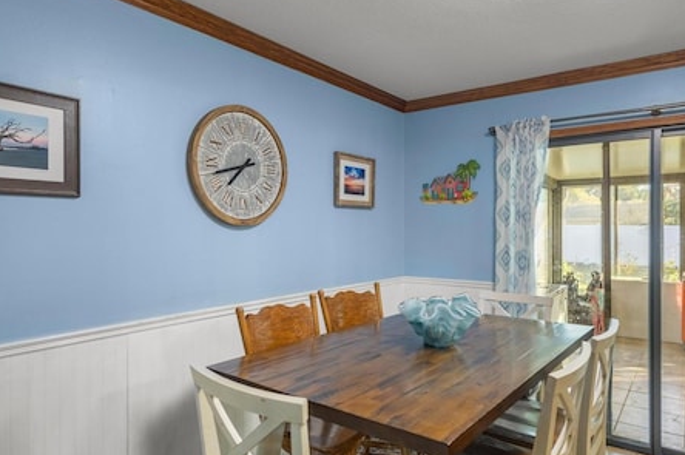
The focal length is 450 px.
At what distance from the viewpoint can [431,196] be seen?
3689mm

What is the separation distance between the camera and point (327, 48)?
273 centimetres

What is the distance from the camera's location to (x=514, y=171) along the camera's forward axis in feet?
10.5

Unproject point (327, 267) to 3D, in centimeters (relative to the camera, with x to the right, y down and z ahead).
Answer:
(-10, 28, 309)

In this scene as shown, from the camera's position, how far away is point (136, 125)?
2066mm

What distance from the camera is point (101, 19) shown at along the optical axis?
195 centimetres

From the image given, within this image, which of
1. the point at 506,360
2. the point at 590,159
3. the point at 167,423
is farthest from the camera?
the point at 590,159

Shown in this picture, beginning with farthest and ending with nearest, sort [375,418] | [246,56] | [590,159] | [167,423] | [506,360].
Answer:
[590,159]
[246,56]
[167,423]
[506,360]
[375,418]

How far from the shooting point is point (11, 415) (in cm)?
166

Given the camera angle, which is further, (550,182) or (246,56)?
(550,182)

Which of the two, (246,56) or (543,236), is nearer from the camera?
(246,56)

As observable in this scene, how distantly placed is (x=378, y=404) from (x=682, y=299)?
8.38ft

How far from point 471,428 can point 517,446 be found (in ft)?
2.30

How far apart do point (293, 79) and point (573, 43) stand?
1.67 meters

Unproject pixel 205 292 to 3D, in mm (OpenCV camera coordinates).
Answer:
(-701, 335, 2331)

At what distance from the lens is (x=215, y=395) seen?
1204mm

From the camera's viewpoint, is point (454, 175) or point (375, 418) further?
point (454, 175)

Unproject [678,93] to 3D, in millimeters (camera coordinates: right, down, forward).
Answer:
(2041, -815, 2684)

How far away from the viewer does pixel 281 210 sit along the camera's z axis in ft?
9.03

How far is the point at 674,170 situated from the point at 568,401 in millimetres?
2262

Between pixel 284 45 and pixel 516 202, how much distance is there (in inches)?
74.3

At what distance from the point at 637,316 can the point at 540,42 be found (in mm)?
1879

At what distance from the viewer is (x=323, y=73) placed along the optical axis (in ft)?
9.86
